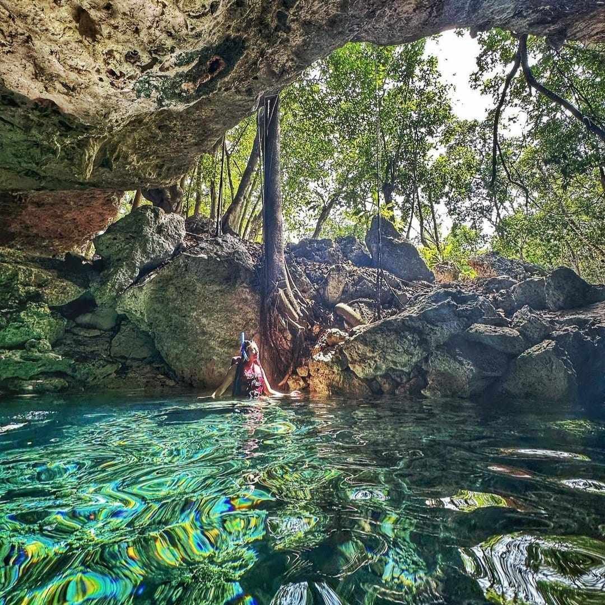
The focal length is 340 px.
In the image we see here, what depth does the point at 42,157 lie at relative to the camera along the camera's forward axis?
4691 millimetres

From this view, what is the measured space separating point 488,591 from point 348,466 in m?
1.13

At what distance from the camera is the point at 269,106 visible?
7922 mm

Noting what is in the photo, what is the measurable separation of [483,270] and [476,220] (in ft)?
19.7

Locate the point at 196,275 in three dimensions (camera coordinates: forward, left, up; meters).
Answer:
(7.11, 2.22, 0.56)

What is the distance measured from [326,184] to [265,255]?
356 inches

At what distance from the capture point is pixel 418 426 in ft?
10.5

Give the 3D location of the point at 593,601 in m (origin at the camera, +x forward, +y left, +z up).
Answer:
(0.97, -0.83, -0.85)

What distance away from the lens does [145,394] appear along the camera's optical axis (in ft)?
18.7

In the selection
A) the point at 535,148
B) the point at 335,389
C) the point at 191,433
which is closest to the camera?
the point at 191,433

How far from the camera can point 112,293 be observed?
6.71m

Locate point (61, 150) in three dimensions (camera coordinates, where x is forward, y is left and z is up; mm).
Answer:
(4605, 3278, 2060)

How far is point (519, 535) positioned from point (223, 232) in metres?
8.36

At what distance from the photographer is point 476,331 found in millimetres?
5328

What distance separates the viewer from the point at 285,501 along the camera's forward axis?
5.37 feet

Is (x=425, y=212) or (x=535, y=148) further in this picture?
(x=425, y=212)

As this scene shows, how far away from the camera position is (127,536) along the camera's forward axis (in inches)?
52.6

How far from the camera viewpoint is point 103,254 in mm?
7082

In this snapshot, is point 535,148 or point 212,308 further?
point 535,148

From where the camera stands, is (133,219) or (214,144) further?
(133,219)

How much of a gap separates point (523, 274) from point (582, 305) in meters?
3.21

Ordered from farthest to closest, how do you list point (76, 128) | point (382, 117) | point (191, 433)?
point (382, 117) > point (76, 128) > point (191, 433)

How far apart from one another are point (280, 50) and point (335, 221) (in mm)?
15507
